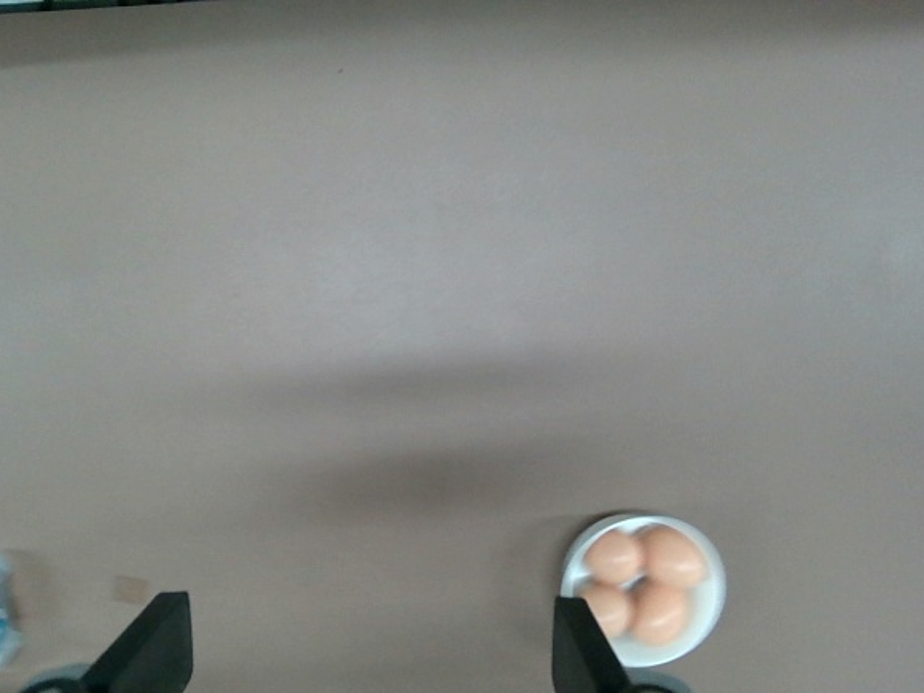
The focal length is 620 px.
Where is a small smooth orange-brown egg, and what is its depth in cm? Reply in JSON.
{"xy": [614, 558], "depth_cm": 45.7}
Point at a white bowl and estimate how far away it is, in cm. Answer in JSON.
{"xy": [709, 593], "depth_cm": 47.4}
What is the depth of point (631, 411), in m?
0.498
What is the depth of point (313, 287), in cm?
48.8
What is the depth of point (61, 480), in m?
0.503
